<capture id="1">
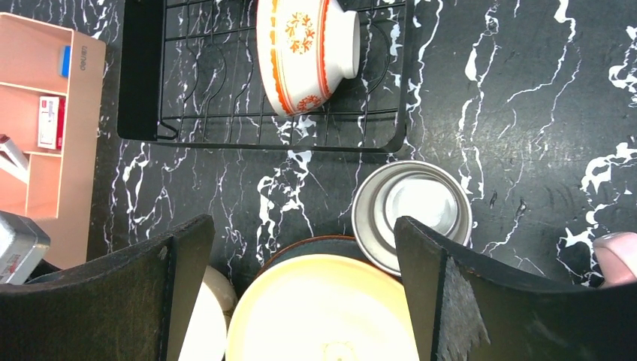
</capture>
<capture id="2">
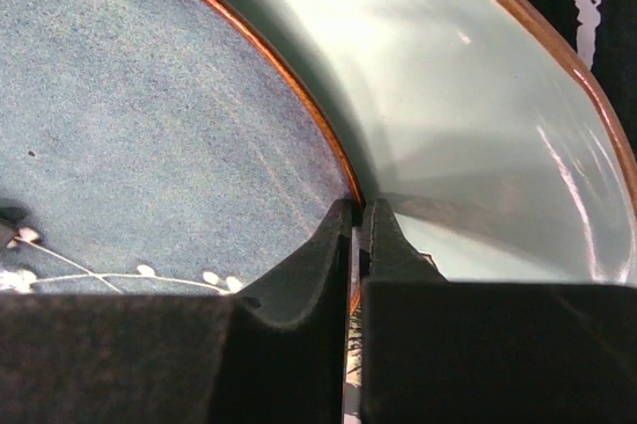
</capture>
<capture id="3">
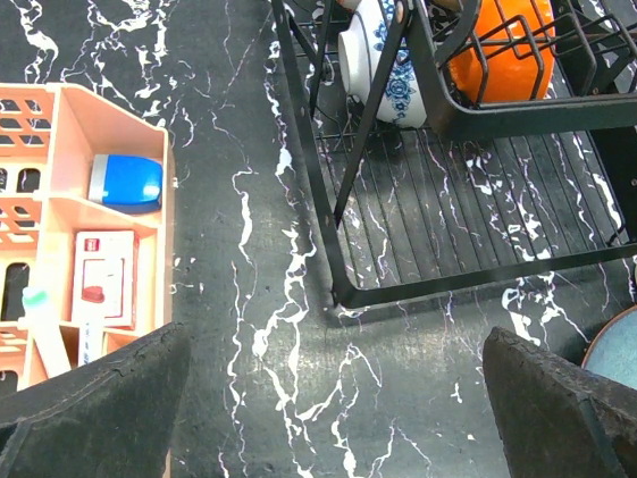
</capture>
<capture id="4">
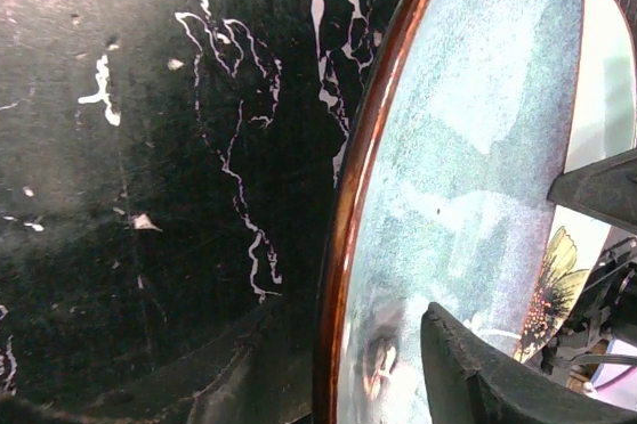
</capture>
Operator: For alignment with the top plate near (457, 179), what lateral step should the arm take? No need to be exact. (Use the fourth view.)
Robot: That's 36mm right.
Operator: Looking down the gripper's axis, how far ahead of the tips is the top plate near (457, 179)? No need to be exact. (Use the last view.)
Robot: 49mm in the pointing direction.
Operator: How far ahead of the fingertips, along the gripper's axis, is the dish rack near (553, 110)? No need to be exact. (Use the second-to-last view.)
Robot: 86mm.
